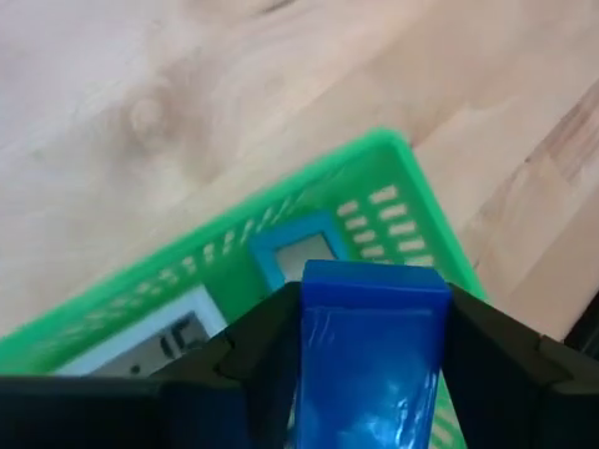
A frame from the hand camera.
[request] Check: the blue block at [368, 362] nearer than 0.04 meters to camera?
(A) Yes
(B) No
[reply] (B) No
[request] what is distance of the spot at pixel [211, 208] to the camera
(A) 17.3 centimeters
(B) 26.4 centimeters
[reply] (A) 17.3 centimeters
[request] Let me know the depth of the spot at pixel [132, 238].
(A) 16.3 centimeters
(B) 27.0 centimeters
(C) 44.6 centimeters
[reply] (A) 16.3 centimeters
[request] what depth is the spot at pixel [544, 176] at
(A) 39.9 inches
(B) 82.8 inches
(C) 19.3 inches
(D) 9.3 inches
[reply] (D) 9.3 inches
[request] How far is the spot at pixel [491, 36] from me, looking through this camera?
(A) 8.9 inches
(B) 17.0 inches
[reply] (A) 8.9 inches
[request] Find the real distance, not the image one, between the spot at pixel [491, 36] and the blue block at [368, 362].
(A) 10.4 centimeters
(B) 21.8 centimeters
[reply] (B) 21.8 centimeters
